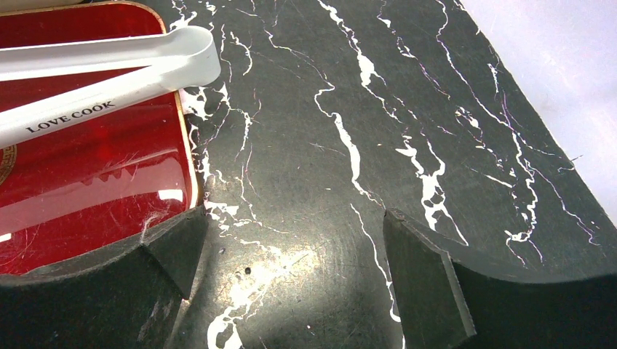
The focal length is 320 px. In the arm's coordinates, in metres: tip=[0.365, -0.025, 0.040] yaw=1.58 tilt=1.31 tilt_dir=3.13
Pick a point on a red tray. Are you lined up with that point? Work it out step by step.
Red tray: at (97, 179)
Where the gripper would land if it went straight down: (290, 231)
Error right in the picture ≈ -0.107 m
Error up in the picture ≈ 0.026 m
Picture right, in the arm's axes = (cos(yaw), sin(yaw)) = (cos(1.58), sin(1.58)) = (-0.009, 1.000)
Picture up, in the arm's axes = (-sin(yaw), cos(yaw)) = (-1.000, -0.009)
Move = error right * picture right + error up * picture up = -0.107 * (-0.009, 1.000) + 0.026 * (-1.000, -0.009) = (-0.025, -0.107) m
Goal = tip + move = (0.365, -0.025) + (-0.025, -0.107) = (0.340, -0.132) m
Length of the move = sqrt((-0.025)^2 + (-0.107)^2) = 0.110 m
Lined up (within 0.02 m)? 0.110 >= 0.02, so no
